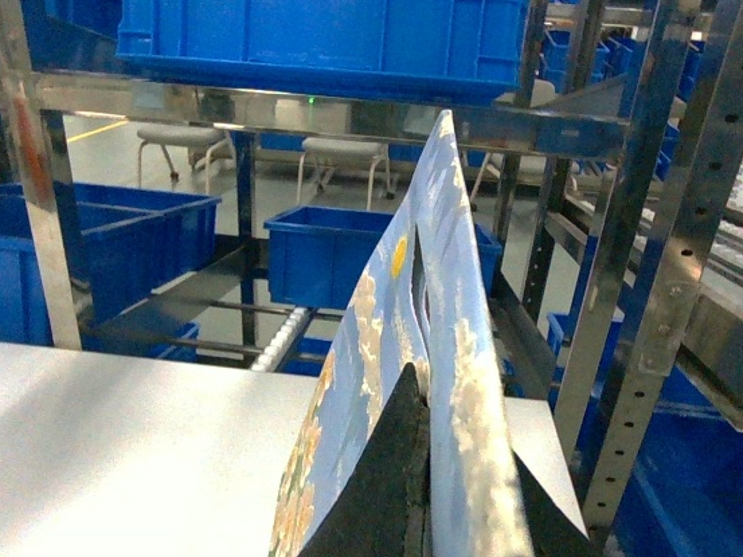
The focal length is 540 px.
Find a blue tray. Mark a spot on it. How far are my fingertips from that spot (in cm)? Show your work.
Where the fingertips would meet: pixel (431, 377), depth ~ 10.1 cm
Blue tray: pixel (378, 10), depth ~ 51.5 cm
Forward = object depth - fingertip depth = 51.5 - 10.1 = 41.4 cm
Right of the fingertips ~ -1.4 cm
Down from the fingertips ~ -26.0 cm
Straight-line distance = sqrt(forward**2 + right**2 + down**2) = sqrt(41.4**2 + (-1.4)**2 + (-26.0)**2) = 48.9 cm
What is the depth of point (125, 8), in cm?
53.0
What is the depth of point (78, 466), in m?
0.523
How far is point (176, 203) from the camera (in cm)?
136.9
